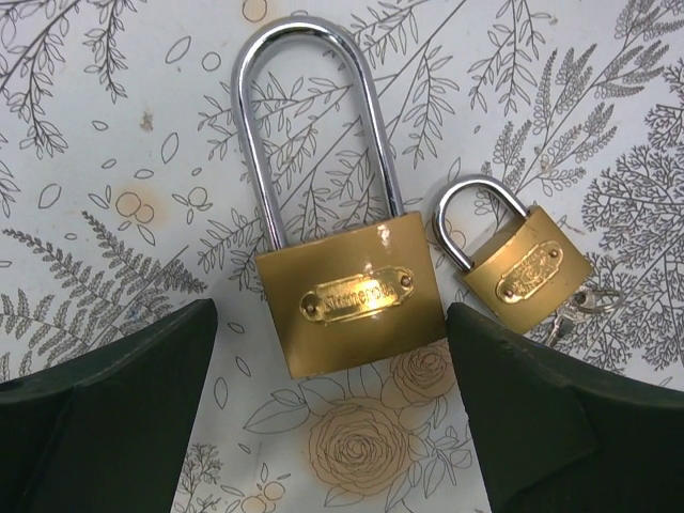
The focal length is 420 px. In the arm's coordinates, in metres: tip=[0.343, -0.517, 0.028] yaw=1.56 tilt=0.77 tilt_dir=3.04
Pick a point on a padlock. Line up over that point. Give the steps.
Padlock: at (353, 296)
Spot straight below the gripper: (329, 310)
Error right in the picture ≈ 0.007 m
Error up in the picture ≈ 0.007 m
Picture right, in the arm's axes = (cos(yaw), sin(yaw)) = (cos(1.56), sin(1.56)) = (0.011, 1.000)
Picture up, in the arm's axes = (-sin(yaw), cos(yaw)) = (-1.000, 0.011)
Move = error right · picture right + error up · picture up = 0.007 · (0.011, 1.000) + 0.007 · (-1.000, 0.011) = (-0.007, 0.007) m
Target = tip + move = (0.343, -0.517) + (-0.007, 0.007) = (0.336, -0.510) m
Distance to move = √((-0.007)² + 0.007²) = 0.010 m
Lined up already (within 0.02 m)? 0.010 < 0.02, so yes
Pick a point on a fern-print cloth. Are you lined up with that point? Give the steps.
Fern-print cloth: at (129, 218)
Spot straight below the gripper: (329, 310)
Error right in the picture ≈ -0.069 m
Error up in the picture ≈ 0.032 m
Picture right, in the arm's axes = (cos(yaw), sin(yaw)) = (cos(1.56), sin(1.56)) = (0.011, 1.000)
Picture up, in the arm's axes = (-sin(yaw), cos(yaw)) = (-1.000, 0.011)
Move = error right · picture right + error up · picture up = -0.069 · (0.011, 1.000) + 0.032 · (-1.000, 0.011) = (-0.033, -0.069) m
Target = tip + move = (0.343, -0.517) + (-0.033, -0.069) = (0.310, -0.586) m
Distance to move = √((-0.033)² + (-0.069)²) = 0.076 m
Lined up (within 0.02 m)? 0.076 ≥ 0.02, so no
